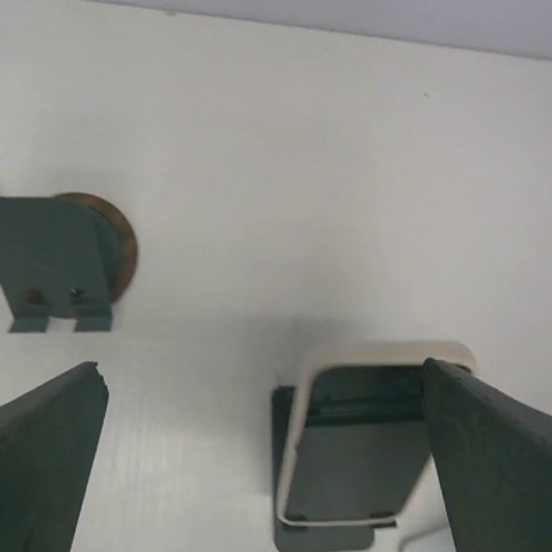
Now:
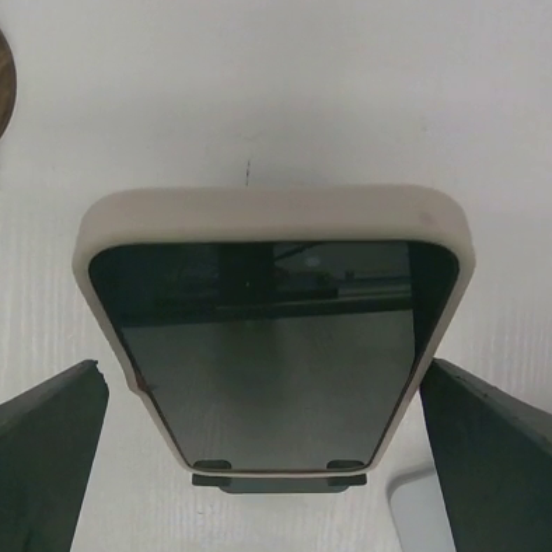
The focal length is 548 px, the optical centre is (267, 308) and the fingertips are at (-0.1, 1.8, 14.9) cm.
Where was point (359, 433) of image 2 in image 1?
[392, 490]
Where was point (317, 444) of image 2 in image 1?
[363, 499]
